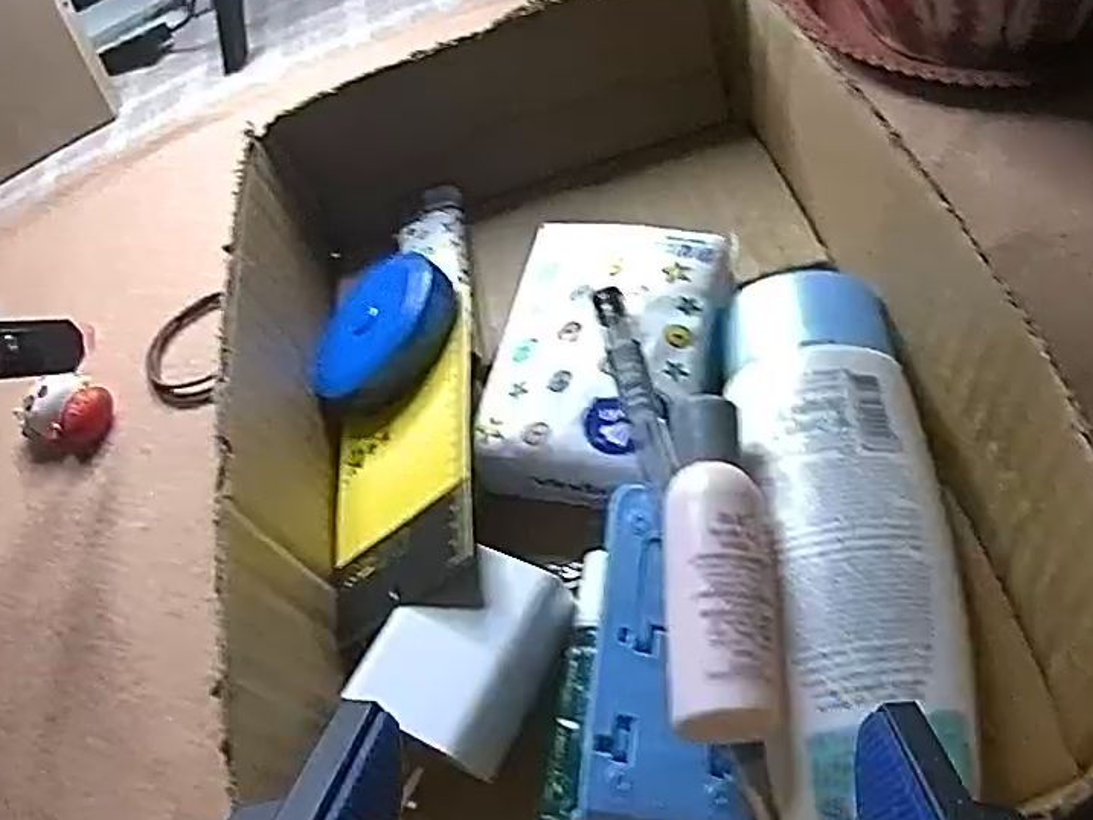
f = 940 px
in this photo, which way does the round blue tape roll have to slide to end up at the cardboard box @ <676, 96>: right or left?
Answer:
right
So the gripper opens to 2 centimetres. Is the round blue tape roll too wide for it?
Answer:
yep
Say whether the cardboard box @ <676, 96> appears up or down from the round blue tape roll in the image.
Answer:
up
